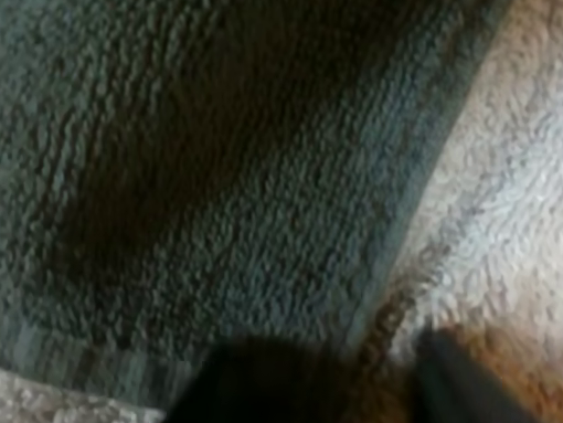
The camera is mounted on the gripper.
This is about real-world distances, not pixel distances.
Operator: Point [16, 40] and point [507, 209]: distance?
Robot: 0.079 m
Operator: Work out how far point [16, 40] is from the camera's viewpoint.
Robot: 0.100 m
Operator: For the log: distance between point [550, 92] and point [374, 403]?
Robot: 0.056 m
Operator: How far does the camera sit from point [115, 351]?
Robot: 0.107 m
